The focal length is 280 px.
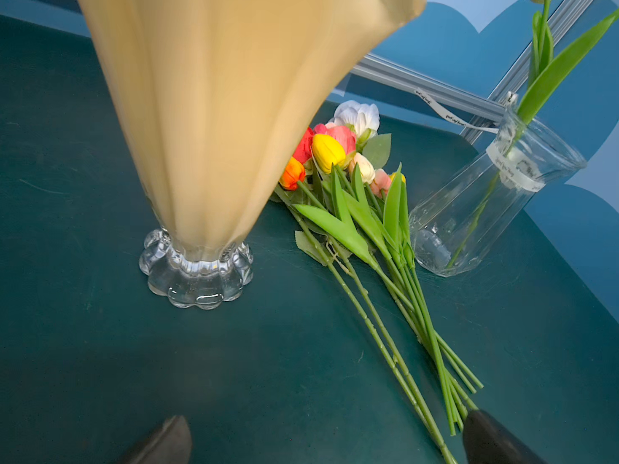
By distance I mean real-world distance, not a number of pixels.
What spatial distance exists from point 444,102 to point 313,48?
0.634m

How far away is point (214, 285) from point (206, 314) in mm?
22

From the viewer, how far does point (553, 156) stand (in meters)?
0.249

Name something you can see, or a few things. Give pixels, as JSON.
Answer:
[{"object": "clear glass vase", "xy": [493, 192]}]

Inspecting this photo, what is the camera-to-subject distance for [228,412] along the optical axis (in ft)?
0.630

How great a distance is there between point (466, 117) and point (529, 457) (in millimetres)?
788

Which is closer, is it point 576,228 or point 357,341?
point 357,341

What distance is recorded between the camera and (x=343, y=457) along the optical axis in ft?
0.651

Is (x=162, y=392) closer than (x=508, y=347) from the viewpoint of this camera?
Yes

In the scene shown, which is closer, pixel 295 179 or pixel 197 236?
pixel 197 236

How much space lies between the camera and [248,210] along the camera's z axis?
0.166m

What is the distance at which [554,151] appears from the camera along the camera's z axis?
9.84 inches

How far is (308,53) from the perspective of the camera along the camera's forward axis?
10.1cm

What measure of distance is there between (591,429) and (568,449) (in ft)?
0.201

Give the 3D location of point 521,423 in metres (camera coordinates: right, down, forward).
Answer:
(0.221, 0.187, 0.269)

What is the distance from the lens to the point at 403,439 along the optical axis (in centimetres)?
22.0

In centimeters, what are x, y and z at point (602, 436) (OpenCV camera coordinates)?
(34.8, 22.6, 29.7)

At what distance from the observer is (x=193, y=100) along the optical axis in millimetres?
108
